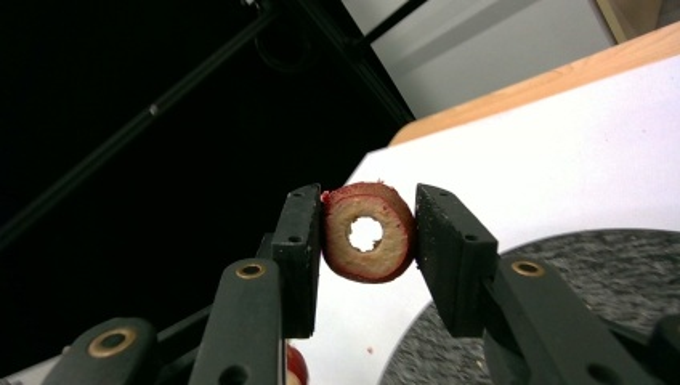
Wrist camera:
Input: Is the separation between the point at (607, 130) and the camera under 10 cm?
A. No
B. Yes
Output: A.
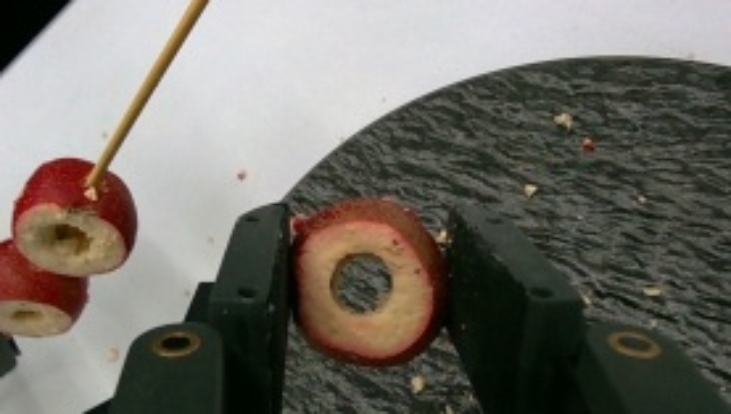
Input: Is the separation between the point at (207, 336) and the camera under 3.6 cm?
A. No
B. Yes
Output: A.
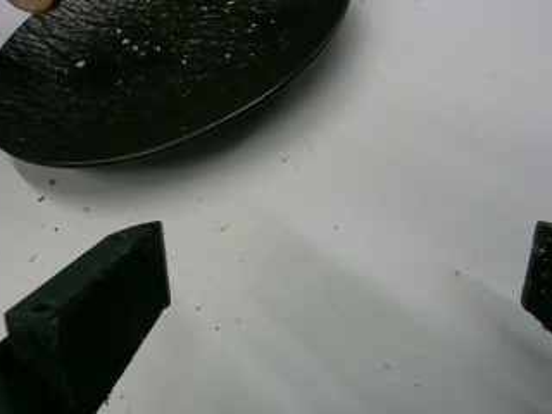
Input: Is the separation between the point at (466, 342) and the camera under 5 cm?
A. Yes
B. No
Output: B.
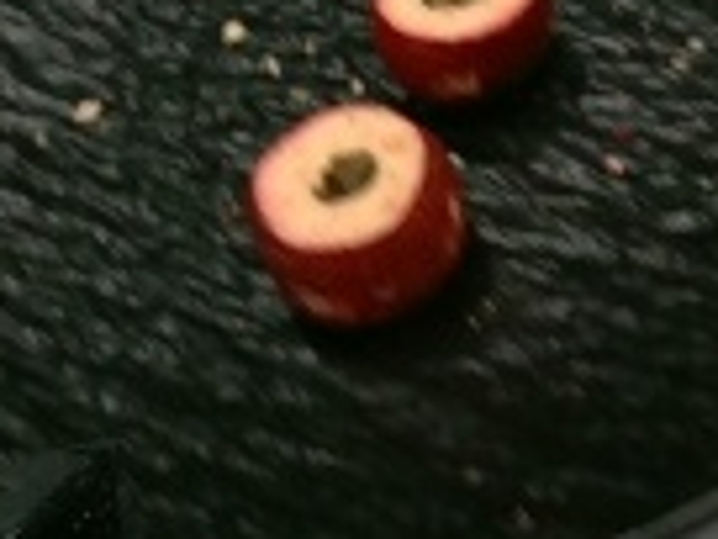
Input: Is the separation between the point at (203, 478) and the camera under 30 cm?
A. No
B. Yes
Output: B.
